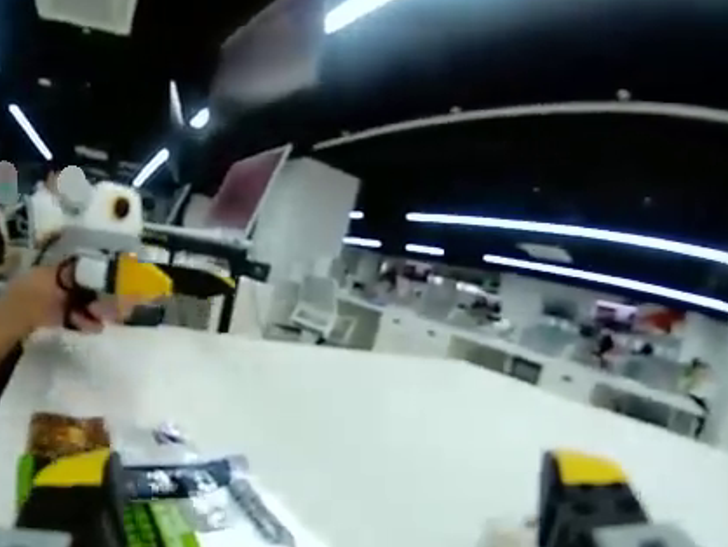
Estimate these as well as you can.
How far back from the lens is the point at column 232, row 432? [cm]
Close to 27.5 centimetres.
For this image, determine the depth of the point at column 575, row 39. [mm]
The point at column 575, row 39 sits about 1772 millimetres away.
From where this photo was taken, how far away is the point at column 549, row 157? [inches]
132.3 inches from the camera.
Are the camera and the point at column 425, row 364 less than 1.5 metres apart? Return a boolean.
True
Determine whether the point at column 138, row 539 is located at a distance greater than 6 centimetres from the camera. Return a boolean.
True
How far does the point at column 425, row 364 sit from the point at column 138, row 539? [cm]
Approximately 84.6 centimetres.
